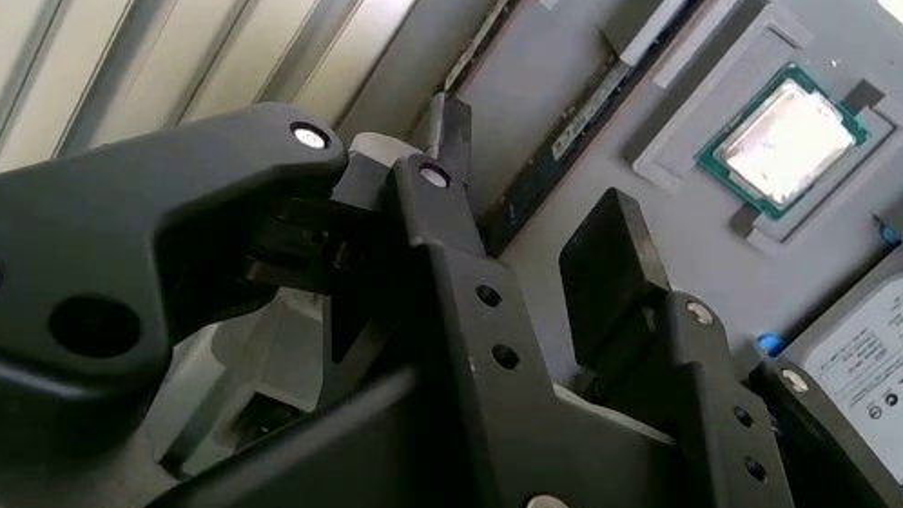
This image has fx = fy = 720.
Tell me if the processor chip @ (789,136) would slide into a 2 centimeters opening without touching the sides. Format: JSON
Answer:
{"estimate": false}
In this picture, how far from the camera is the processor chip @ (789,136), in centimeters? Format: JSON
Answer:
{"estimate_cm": 20.4}
